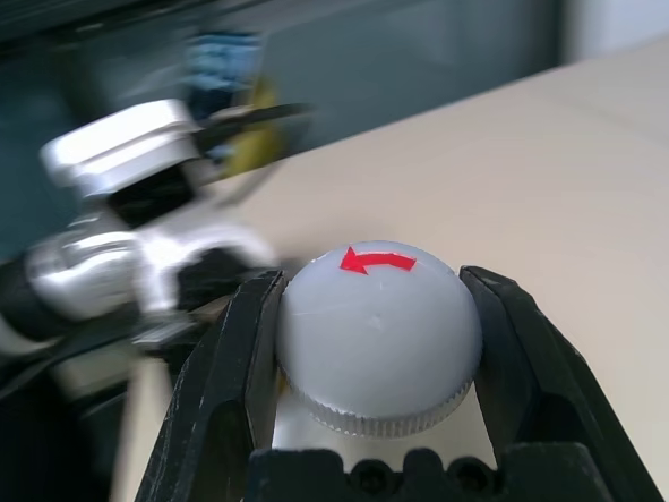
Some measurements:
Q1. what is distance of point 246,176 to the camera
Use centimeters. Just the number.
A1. 69.2

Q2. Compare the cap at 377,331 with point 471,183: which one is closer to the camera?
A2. cap at 377,331

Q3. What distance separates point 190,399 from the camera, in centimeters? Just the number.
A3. 7.9

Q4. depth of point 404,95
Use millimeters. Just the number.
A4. 1272

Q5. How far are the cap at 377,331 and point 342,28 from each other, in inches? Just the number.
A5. 47.0

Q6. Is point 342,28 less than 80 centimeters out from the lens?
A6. no

